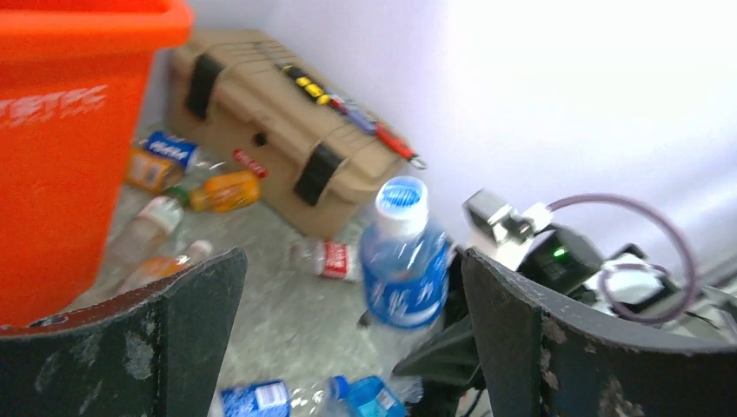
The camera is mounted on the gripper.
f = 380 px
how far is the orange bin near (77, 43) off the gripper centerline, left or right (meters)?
Something like 0.174 m to the left.
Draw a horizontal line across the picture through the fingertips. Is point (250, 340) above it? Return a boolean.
False.
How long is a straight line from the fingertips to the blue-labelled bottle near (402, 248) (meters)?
roughly 0.090 m
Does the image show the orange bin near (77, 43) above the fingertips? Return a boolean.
True.
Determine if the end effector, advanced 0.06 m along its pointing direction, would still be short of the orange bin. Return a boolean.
True
